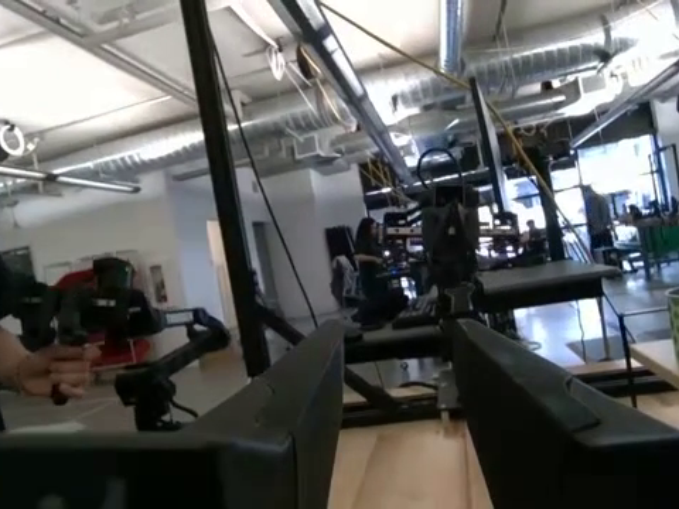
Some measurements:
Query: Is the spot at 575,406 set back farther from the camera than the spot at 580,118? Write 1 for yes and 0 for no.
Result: 0
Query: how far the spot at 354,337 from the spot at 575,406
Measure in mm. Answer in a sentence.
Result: As the crow flies, the spot at 354,337 to the spot at 575,406 is 1108 mm.
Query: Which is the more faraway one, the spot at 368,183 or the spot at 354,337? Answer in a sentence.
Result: In terms of distance to the camera, between the spot at 368,183 and the spot at 354,337 the larger belongs to the spot at 368,183.
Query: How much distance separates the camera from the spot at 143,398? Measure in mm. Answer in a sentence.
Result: The distance from the camera to the spot at 143,398 is 866 mm.
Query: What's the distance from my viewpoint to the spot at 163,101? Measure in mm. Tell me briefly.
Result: The scene depth at the spot at 163,101 is 4072 mm.
